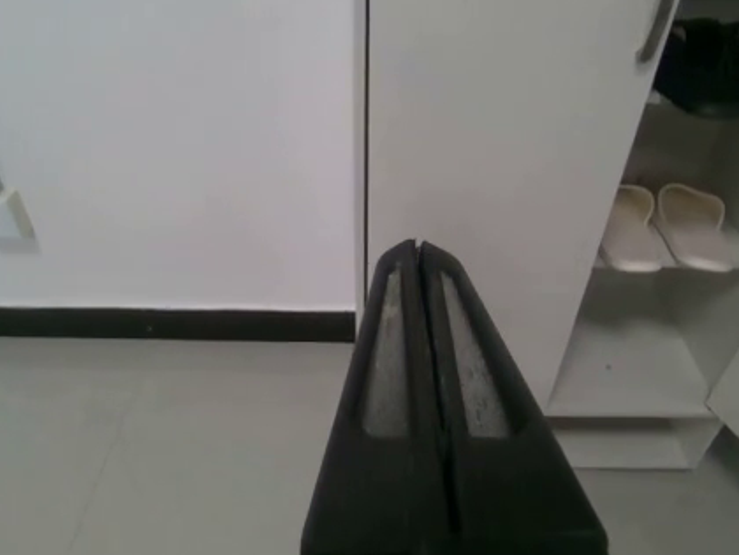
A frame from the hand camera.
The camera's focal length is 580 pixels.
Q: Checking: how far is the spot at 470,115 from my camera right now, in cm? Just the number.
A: 43.1
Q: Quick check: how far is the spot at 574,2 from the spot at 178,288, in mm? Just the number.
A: 653
